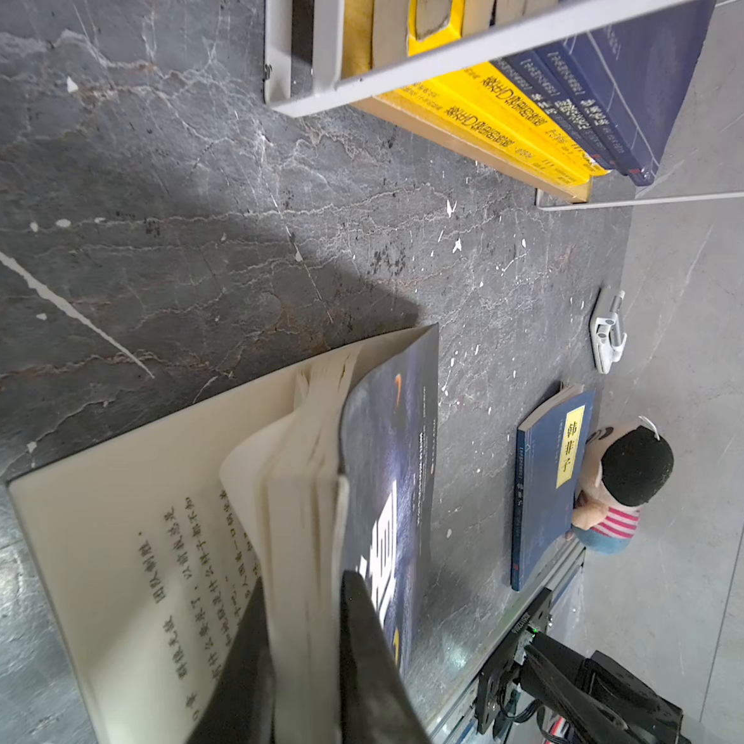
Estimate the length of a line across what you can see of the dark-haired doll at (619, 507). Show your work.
True size ≈ 17.4 cm
Edge pixels: (611, 553), (635, 423)
Apparent size = √((635 - 611)² + (553 - 423)²) = 132 px
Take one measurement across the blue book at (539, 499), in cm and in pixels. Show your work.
True size ≈ 20.7 cm
Edge pixels: (522, 588), (561, 390)
Apparent size = √((561 - 522)² + (588 - 390)²) = 202 px
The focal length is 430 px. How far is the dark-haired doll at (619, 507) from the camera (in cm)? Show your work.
Distance from the camera = focal length · true size / apparent size = 430 · 17.4 / 132 = 56.7 cm
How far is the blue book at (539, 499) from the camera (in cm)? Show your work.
Distance from the camera = focal length · true size / apparent size = 430 · 20.7 / 202 = 44.1 cm
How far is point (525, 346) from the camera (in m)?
0.389
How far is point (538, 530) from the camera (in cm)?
47.1
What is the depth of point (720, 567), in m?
0.609
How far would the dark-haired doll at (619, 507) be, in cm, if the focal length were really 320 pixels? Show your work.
Distance from the camera = focal length · true size / apparent size = 320 · 17.4 / 132 = 42.2 cm
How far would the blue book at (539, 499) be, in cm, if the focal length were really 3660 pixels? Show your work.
Distance from the camera = focal length · true size / apparent size = 3660 · 20.7 / 202 = 375.1 cm
